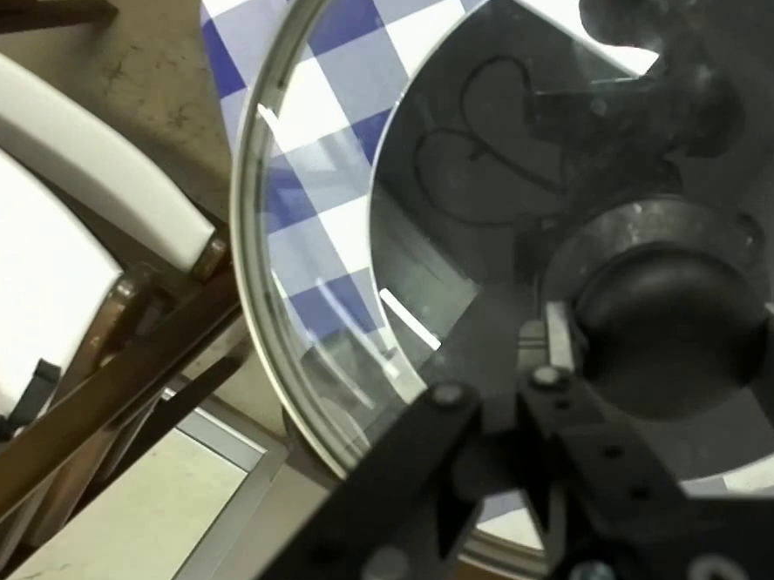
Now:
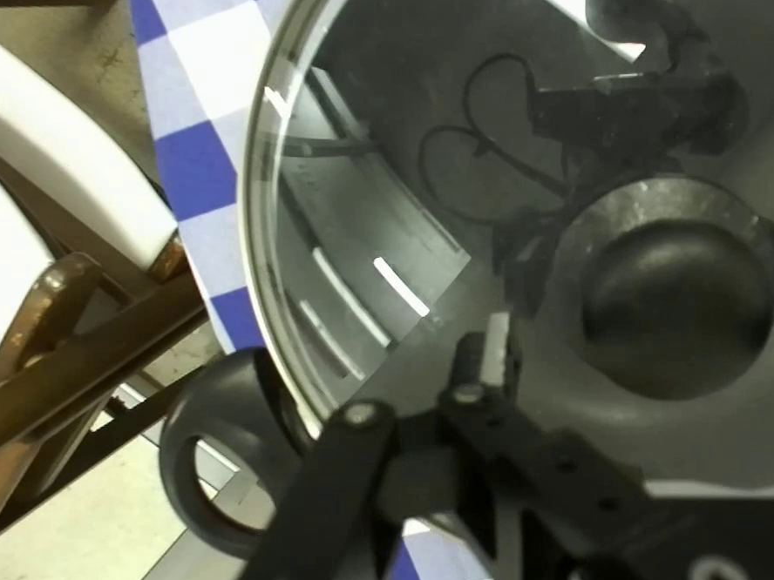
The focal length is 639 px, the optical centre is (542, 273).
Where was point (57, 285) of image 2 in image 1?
[128, 292]
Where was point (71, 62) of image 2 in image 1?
[78, 76]
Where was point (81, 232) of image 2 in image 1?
[125, 240]
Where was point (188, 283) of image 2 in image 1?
[227, 282]
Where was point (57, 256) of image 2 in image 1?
[124, 267]
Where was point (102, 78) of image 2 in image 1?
[108, 90]
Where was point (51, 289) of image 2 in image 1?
[124, 296]
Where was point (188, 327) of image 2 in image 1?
[227, 322]
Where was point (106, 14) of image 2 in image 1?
[108, 28]
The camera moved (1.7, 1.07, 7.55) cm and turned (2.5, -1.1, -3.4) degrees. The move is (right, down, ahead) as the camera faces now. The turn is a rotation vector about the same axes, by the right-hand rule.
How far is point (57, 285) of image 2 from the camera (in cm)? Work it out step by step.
In image 1: (128, 292)
Lens distortion: small
Without the rotation = (128, 292) rotated by (-2.5, 1.1, 3.4) degrees = (143, 296)
Disparity in x = 143 - 57 = 86 px
Pixels from centre = 143 - 542 = -399 px
Depth = (focal length * move right - pixels from centre * move ahead) / disparity = (639 * 1.7 - (-399) * 7.55) / 86 = (1086.3 - (-3012.45)) / 86 = 4098.75 / 86 = 47.7 cm
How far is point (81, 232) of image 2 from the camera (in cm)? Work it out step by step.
In image 1: (125, 240)
Lens distortion: small
Without the rotation = (125, 240) rotated by (-2.5, 1.1, 3.4) degrees = (145, 244)
Disparity in x = 145 - 81 = 64 px
Pixels from centre = 145 - 542 = -397 px
Depth = (focal length * move right - pixels from centre * move ahead) / disparity = (639 * 1.7 - (-397) * 7.55) / 64 = (1086.3 - (-2997.35)) / 64 = 4083.65 / 64 = 63.8 cm
